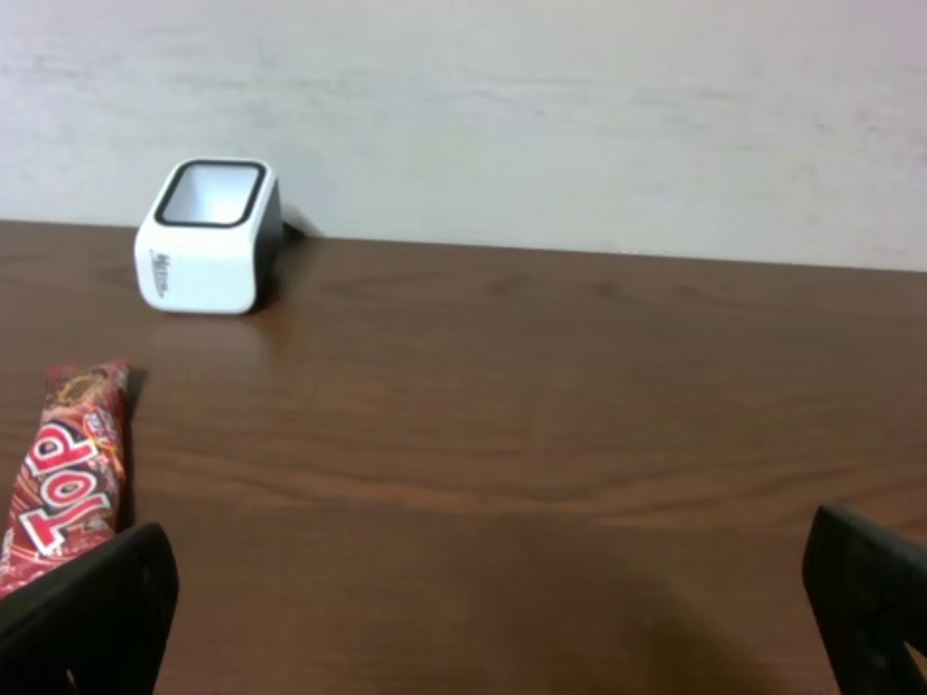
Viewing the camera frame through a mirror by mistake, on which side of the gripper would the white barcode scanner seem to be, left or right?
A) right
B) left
A)
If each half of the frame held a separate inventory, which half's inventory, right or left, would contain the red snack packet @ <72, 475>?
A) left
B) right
A)
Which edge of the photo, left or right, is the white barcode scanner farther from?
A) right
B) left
A)
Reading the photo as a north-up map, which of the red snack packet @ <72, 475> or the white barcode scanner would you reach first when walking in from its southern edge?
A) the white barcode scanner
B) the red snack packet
B)
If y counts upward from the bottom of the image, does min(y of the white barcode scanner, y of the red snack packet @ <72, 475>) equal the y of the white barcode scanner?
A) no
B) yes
A)
